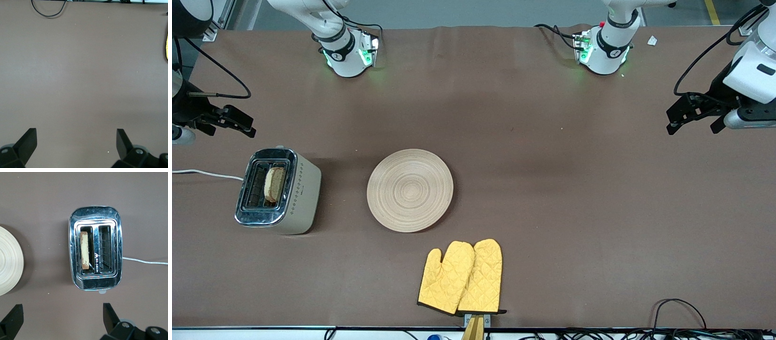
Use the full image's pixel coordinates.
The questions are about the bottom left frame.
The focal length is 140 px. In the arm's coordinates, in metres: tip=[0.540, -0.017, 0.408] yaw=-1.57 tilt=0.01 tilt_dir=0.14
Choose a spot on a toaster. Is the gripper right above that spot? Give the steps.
Toaster: at (96, 254)
Where the gripper would land: (68, 260)
Error right in the image ≈ 0.083 m
Error up in the image ≈ 0.040 m
Image right, in the arm's axes = (cos(yaw), sin(yaw)) = (cos(-1.57), sin(-1.57)) = (0.001, -1.000)
Image up, in the arm's axes = (-sin(yaw), cos(yaw)) = (1.000, 0.001)
Move = error right × image right + error up × image up = 0.083 × (0.001, -1.000) + 0.040 × (1.000, 0.001) = (0.040, -0.083) m
New position = tip + move = (0.540, -0.017) + (0.040, -0.083) = (0.580, -0.100) m
Distance to move = √(0.040² + (-0.083)²) = 0.092 m
Lined up (within 0.02 m)? 0.092 ≥ 0.02, so no
